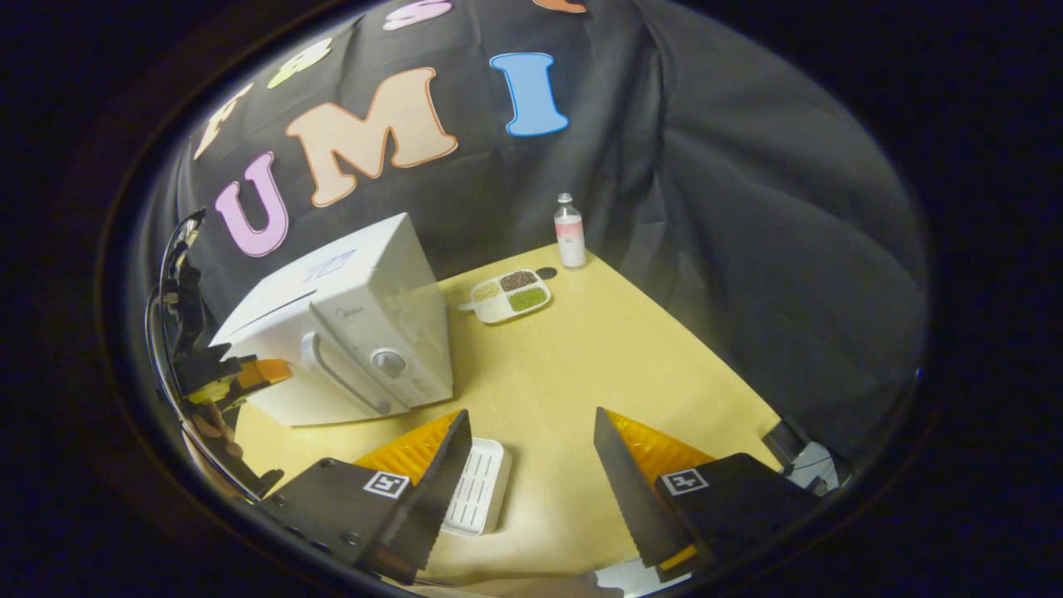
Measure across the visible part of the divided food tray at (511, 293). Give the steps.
True size ≈ 17.8 cm
Edges: (464, 310), (545, 284)
Apparent size = √((545 − 464)² + (310 − 284)²) = 85 px
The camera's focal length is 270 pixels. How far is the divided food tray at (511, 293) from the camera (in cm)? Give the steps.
Depth = focal length × true size ÷ apparent size = 270 × 17.8 ÷ 85 = 56.5 cm
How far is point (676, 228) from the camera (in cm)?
72.0
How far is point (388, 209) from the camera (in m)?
0.51
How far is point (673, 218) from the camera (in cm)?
70.4
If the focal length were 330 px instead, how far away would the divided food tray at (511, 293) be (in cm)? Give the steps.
Depth = focal length × true size ÷ apparent size = 330 × 17.8 ÷ 85 = 69.1 cm
